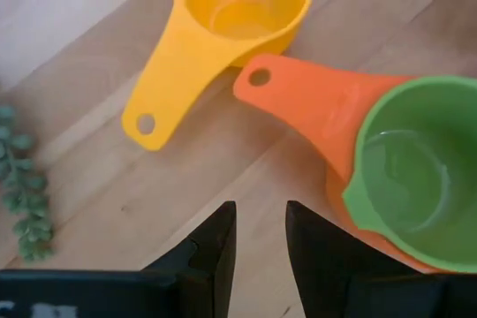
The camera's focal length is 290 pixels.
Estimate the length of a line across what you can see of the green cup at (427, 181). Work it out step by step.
True size: about 7.7 cm
Edge pixels: (427, 78), (427, 263)
Apparent size = 263 - 78 = 185 px
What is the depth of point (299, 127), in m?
0.13
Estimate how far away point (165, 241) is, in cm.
16.5
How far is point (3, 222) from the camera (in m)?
0.17
